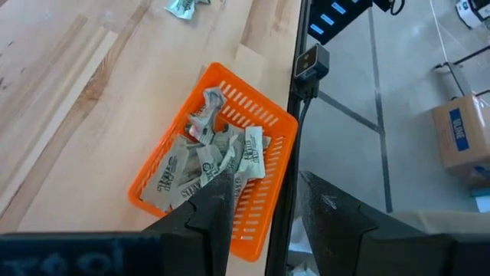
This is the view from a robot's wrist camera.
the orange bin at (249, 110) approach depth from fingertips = 17 centimetres
